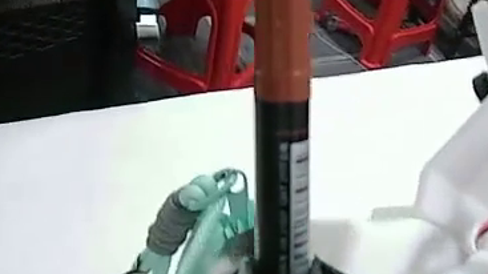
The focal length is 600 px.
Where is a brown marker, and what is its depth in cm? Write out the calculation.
Pixel: (283, 1)
Endpoints: (257, 210), (308, 210)
Apparent size = 308 - 257 = 51 px
Physical size: about 1.0 cm
Distance = focal length * physical size / apparent size = 600 * 1.0 / 51 = 11.8 cm
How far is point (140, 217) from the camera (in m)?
0.468
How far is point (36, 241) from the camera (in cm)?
43.9
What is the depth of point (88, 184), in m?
0.481
